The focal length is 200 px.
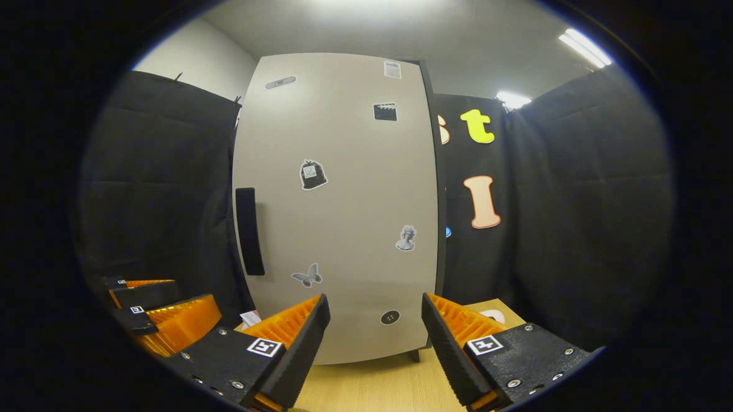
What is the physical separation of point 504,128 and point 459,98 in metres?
0.398

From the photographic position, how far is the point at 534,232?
0.742 m

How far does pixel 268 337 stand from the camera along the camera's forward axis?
77 millimetres

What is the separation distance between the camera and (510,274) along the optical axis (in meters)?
0.809

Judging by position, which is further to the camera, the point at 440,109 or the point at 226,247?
the point at 440,109

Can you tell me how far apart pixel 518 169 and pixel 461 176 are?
0.389 m

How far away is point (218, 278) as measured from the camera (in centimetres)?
64.2

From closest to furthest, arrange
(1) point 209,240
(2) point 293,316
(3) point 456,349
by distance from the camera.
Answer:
(3) point 456,349 → (2) point 293,316 → (1) point 209,240

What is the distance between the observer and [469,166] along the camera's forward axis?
95.5cm

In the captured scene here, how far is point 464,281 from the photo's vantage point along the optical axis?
81.9 centimetres

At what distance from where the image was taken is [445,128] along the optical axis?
1042mm

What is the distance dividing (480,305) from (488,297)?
17.0 cm

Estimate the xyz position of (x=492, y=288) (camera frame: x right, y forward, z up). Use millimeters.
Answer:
(655, 802, -490)

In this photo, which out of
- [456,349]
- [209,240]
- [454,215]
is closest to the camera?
[456,349]

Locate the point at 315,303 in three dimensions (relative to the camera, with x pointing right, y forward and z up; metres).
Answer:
(-0.040, 0.131, -0.084)

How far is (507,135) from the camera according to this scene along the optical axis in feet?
3.202

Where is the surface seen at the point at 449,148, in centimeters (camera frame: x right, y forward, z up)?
(46.0, 99.6, 36.3)

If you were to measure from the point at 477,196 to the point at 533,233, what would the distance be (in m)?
0.393

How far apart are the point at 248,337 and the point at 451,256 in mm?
923

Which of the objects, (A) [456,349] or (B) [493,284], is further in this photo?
(B) [493,284]

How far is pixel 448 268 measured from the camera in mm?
833

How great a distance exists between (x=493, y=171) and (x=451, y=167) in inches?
10.35

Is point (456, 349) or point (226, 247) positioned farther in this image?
point (226, 247)
